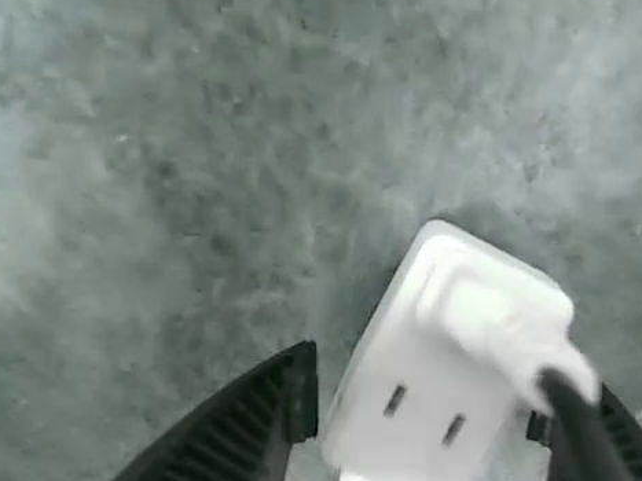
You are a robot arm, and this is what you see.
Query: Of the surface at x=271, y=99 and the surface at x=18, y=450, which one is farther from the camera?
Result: The surface at x=18, y=450.
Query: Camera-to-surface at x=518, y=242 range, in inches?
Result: 4.8 inches.
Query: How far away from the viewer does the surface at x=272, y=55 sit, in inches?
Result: 4.7 inches.
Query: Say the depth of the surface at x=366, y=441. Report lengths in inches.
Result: 4.5 inches.
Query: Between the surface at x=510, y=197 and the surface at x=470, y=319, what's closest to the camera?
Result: The surface at x=470, y=319.
